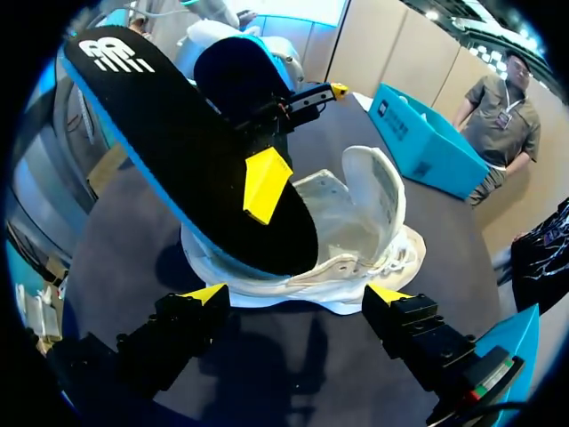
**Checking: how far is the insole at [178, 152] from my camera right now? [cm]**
roughly 6.4 cm

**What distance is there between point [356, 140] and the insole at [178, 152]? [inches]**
roughly 18.0 in

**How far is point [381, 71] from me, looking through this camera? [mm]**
roughly 1379 mm

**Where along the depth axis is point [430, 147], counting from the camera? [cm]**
roughly 30.6 cm

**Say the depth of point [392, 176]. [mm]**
roughly 96 mm

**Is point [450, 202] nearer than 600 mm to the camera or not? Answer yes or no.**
yes

